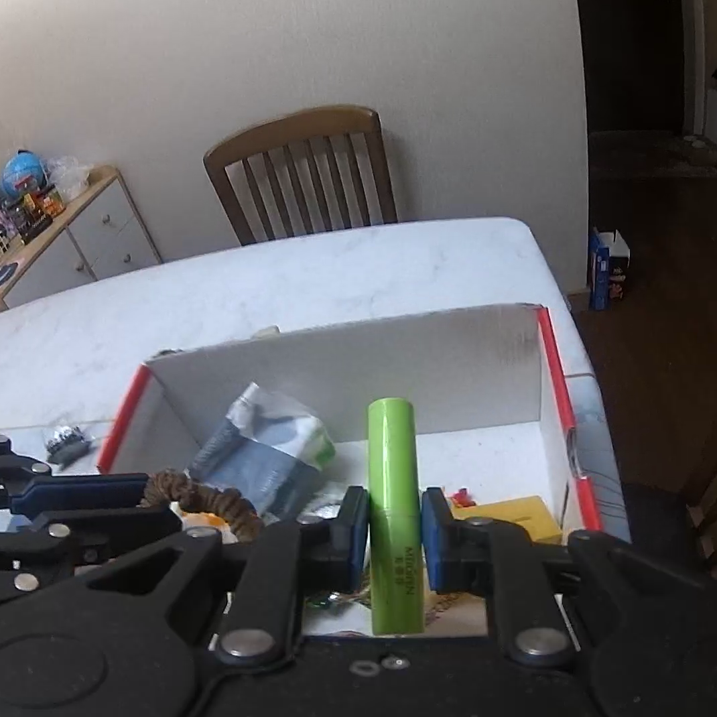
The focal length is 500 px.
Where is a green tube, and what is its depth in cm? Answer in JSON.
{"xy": [395, 495], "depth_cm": 13.7}
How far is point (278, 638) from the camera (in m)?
0.056
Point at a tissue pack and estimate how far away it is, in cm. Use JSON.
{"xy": [267, 448], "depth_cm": 31.3}
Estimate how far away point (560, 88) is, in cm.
103.6
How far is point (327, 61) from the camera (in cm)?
101.2
